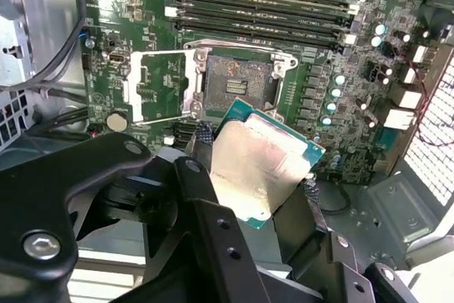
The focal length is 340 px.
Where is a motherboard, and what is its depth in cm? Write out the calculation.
Position in the image: (313, 60)
Edge pixels: (87, 88), (407, 88)
Span in the image = 407 - 87 = 320 px
Physical span ≈ 29.3 cm
Distance = focal length × physical span / span in the image = 340 × 29.3 / 320 = 31.1 cm
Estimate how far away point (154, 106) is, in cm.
32.7
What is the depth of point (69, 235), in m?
0.067
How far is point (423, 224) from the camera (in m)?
0.252
